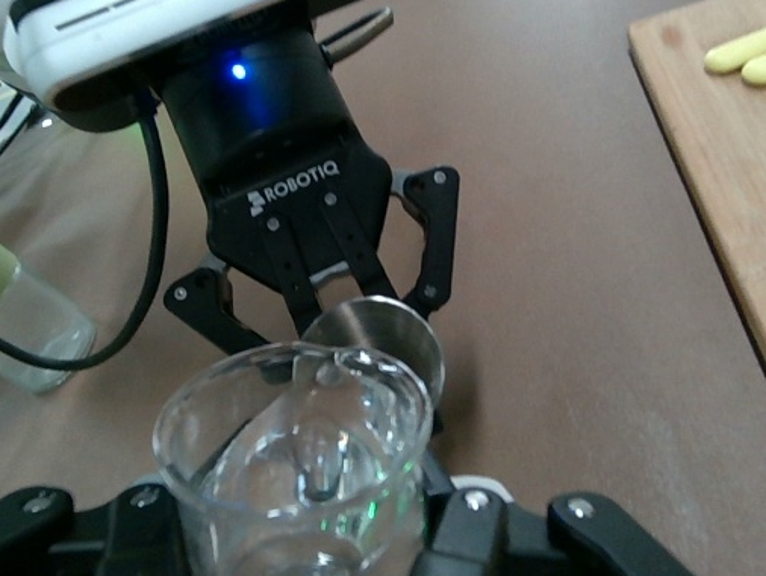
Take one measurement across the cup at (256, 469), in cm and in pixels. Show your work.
True span: about 5.0 cm
Endpoints: (161, 469), (420, 469)
Span in the image = 420 - 161 = 259 px
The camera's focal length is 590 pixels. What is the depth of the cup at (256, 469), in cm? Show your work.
Distance = focal length * true span / span in the image = 590 * 5.0 / 259 = 11.4 cm
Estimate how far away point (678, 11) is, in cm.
40.7
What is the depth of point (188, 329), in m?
0.425
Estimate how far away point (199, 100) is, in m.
0.205
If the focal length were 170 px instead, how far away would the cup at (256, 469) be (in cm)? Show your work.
Distance = focal length * true span / span in the image = 170 * 5.0 / 259 = 3.3 cm
